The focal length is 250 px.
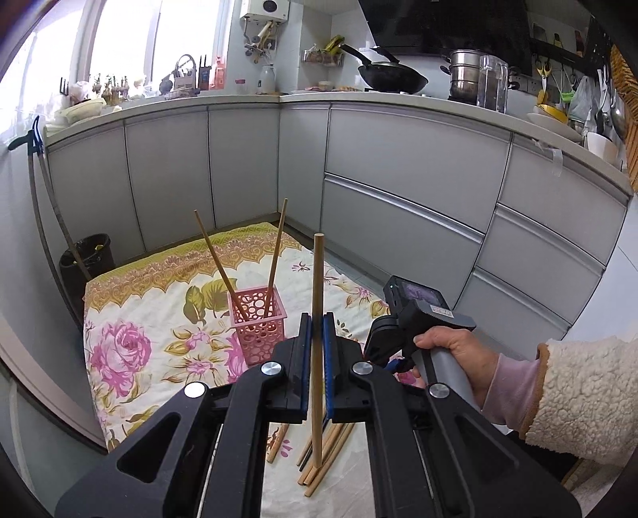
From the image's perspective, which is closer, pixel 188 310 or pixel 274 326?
pixel 274 326

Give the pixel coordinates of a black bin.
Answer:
[86,259]

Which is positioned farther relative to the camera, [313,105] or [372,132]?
[313,105]

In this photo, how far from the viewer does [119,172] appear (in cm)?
73.9

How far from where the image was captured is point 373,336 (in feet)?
0.88

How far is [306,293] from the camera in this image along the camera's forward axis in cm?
51.7

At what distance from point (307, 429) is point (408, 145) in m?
0.82

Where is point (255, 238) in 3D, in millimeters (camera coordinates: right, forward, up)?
(-183, 688, 65)

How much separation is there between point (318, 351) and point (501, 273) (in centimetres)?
74.9

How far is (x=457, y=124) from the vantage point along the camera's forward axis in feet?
1.86

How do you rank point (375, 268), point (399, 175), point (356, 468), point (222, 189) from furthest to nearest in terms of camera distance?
point (222, 189)
point (375, 268)
point (399, 175)
point (356, 468)

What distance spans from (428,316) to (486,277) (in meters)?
0.62

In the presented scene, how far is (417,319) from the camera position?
21.9 cm

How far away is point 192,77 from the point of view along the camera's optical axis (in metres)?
1.07

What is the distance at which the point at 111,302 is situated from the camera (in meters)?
0.40

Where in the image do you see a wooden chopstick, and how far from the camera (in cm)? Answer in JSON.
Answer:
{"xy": [318, 287], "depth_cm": 14.0}

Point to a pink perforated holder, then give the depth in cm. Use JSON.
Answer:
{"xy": [259, 324], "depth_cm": 31.7}

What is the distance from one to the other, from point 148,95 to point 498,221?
1.91 m

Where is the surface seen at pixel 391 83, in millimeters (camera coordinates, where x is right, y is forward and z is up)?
(319, 842, 783)

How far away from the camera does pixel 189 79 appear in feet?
3.51
